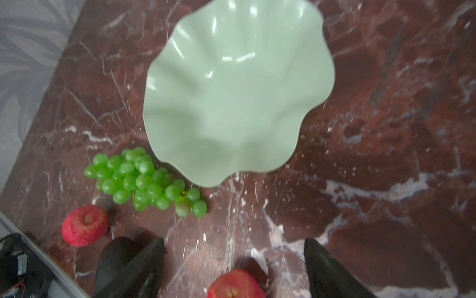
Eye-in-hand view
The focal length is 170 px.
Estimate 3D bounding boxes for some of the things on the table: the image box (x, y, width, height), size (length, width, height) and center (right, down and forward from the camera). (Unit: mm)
- green grape bunch: [84, 147, 124, 71]; [177, 73, 65]; [-125, 44, 229] mm

